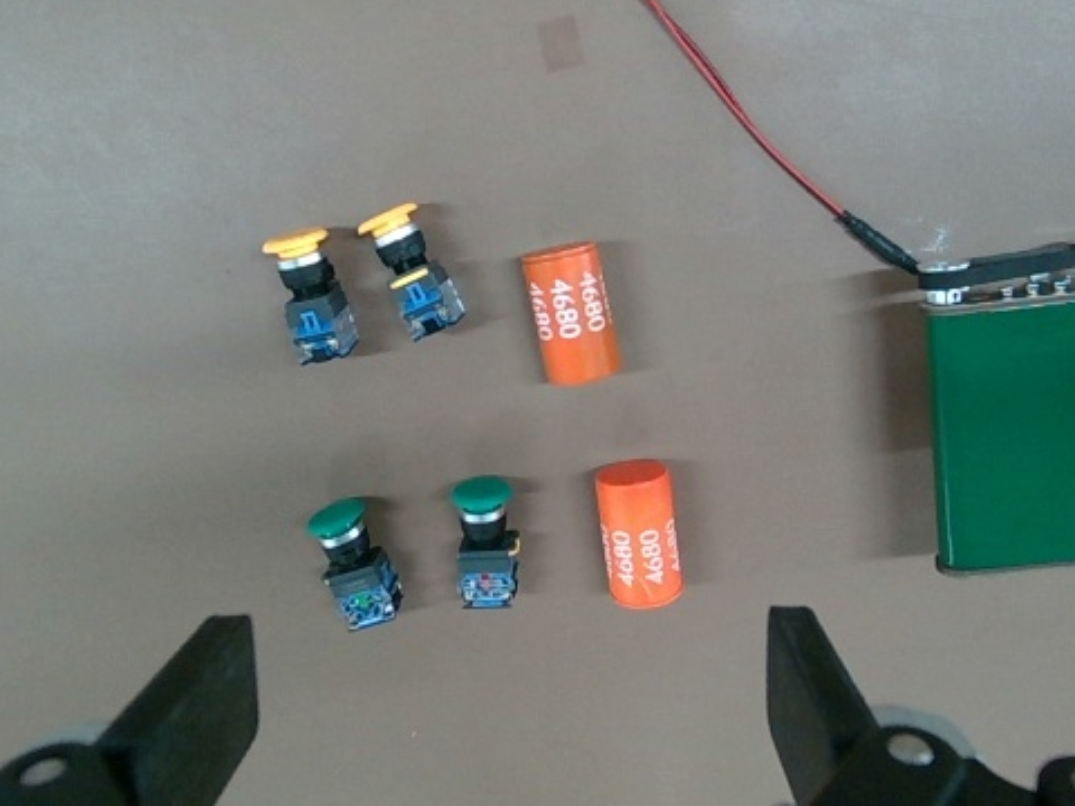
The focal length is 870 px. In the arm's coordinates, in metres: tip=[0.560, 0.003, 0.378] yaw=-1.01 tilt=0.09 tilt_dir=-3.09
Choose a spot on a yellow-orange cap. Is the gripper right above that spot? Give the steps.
Yellow-orange cap: at (397, 216)
Where the gripper would land: (579, 311)
Offset right in the picture ≈ -0.107 m
Offset up in the picture ≈ 0.057 m
Picture right, in the arm's axes = (cos(yaw), sin(yaw)) = (cos(-1.01), sin(-1.01)) = (0.532, -0.847)
Picture up, in the arm's axes = (-sin(yaw), cos(yaw)) = (0.847, 0.532)
Move = offset right × picture right + offset up × picture up = -0.107 × (0.532, -0.847) + 0.057 × (0.847, 0.532) = (-0.009, 0.121) m
New position = tip + move = (0.560, 0.003) + (-0.009, 0.121) = (0.551, 0.124) m
Length of the move = √((-0.009)² + 0.121²) = 0.121 m
Lined up (within 0.02 m)? 0.121 ≥ 0.02, so no
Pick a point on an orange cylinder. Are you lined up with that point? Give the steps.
Orange cylinder: at (637, 489)
Where the gripper would land: (579, 311)
Offset right in the picture ≈ 0.033 m
Offset up in the picture ≈ -0.108 m
Picture right, in the arm's axes = (cos(yaw), sin(yaw)) = (cos(-1.01), sin(-1.01)) = (0.532, -0.847)
Picture up, in the arm's axes = (-sin(yaw), cos(yaw)) = (0.847, 0.532)
Move = offset right × picture right + offset up × picture up = 0.033 × (0.532, -0.847) + (-0.108) × (0.847, 0.532) = (-0.074, -0.085) m
New position = tip + move = (0.560, 0.003) + (-0.074, -0.085) = (0.486, -0.082) m
Length of the move = √((-0.074)² + (-0.085)²) = 0.113 m
Lined up (within 0.02 m)? 0.113 ≥ 0.02, so no
